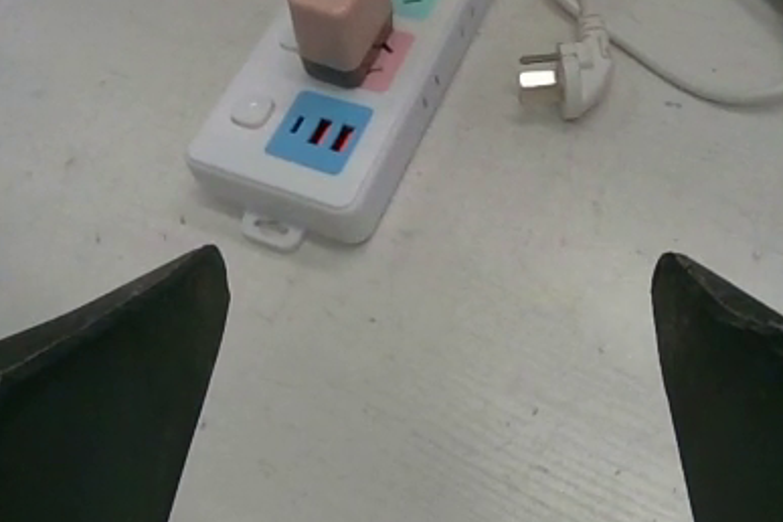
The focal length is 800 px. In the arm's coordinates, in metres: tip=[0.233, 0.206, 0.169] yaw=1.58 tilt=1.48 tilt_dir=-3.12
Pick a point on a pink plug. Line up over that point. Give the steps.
Pink plug: pixel (340, 1)
Spot straight below the gripper: (491, 472)
Error right in the image ≈ -0.050 m
Error up in the image ≈ 0.148 m
Image right, in the arm's axes = (cos(yaw), sin(yaw)) = (cos(1.58), sin(1.58)) = (-0.009, 1.000)
Image up, in the arm's axes = (-sin(yaw), cos(yaw)) = (-1.000, -0.009)
Move = error right * image right + error up * image up = -0.050 * (-0.009, 1.000) + 0.148 * (-1.000, -0.009) = (-0.148, -0.051) m
Goal = tip + move = (0.233, 0.206) + (-0.148, -0.051) = (0.085, 0.155) m
Distance to move = sqrt((-0.148)^2 + (-0.051)^2) = 0.157 m
Already lined up (within 0.02 m)? 0.157 >= 0.02, so no
